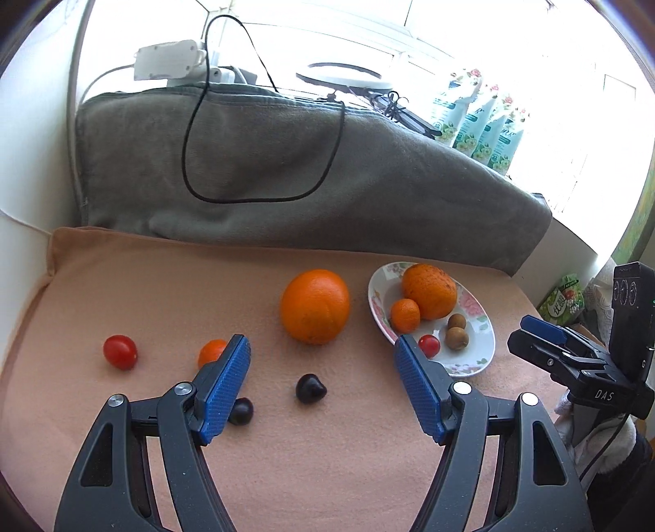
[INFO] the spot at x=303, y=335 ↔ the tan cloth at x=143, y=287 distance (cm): 18.6
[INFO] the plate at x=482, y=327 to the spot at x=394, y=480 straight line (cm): 22.2
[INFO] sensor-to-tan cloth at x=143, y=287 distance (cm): 22.7
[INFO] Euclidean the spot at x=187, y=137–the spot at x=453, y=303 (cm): 33.6
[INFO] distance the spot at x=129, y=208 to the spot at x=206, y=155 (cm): 14.0
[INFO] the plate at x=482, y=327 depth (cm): 27.6
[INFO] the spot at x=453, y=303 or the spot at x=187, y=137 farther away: spot at x=453, y=303
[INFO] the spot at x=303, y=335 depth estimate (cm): 21.3
